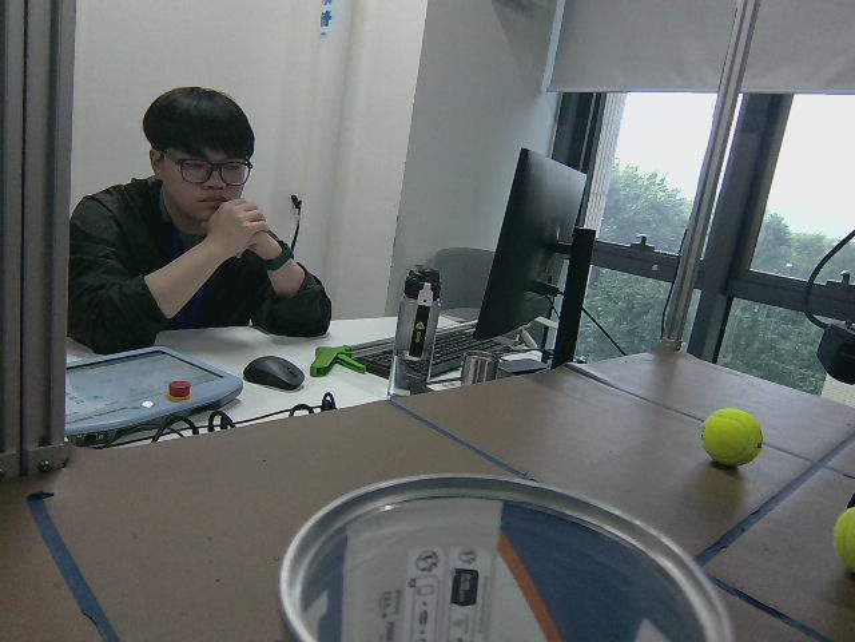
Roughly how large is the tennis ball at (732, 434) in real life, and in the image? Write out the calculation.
True size ~ 6.7 cm
Opposite edges: (732, 408), (732, 466)
Size in the image = 466 - 408 = 58 px
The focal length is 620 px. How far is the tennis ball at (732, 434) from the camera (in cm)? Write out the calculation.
Distance = focal length * true size / size in the image = 620 * 6.7 / 58 = 71.6 cm
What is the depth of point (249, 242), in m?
1.184
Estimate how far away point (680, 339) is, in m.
1.326
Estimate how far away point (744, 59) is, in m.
1.206
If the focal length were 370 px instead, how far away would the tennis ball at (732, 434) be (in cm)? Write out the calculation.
Distance = focal length * true size / size in the image = 370 * 6.7 / 58 = 42.7 cm
